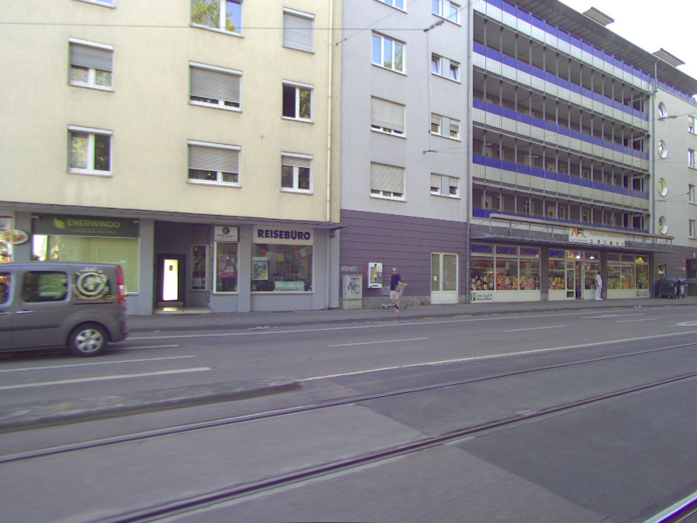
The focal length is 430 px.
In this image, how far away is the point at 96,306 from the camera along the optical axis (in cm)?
797

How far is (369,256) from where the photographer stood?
18.4 meters

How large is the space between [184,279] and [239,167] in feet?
17.0

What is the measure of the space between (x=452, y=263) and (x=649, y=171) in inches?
843

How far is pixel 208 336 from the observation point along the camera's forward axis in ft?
33.0

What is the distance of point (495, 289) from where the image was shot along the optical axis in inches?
912

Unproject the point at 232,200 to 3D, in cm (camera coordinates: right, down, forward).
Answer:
(-427, -217, 1564)

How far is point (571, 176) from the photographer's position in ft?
89.0

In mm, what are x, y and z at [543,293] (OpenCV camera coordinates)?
(11267, 1803, 25312)

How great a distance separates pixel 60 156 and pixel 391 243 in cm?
1275

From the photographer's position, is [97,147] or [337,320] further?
[97,147]

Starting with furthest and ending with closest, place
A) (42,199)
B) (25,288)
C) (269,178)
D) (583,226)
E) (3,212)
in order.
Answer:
(583,226) → (269,178) → (3,212) → (42,199) → (25,288)

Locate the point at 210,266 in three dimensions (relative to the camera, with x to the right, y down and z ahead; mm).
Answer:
(-5312, 182, 16265)

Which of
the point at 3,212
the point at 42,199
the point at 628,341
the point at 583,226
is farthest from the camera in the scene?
the point at 583,226

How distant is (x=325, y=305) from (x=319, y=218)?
3.50 meters

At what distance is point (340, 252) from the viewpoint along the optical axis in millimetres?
17623

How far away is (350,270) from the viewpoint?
57.2 ft

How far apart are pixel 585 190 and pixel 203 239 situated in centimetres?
2381

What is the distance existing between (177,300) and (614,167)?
104 feet

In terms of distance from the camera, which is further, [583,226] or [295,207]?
[583,226]

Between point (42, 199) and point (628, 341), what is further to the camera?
point (42, 199)

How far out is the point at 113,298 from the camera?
8183 mm

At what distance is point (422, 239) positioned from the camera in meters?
20.1
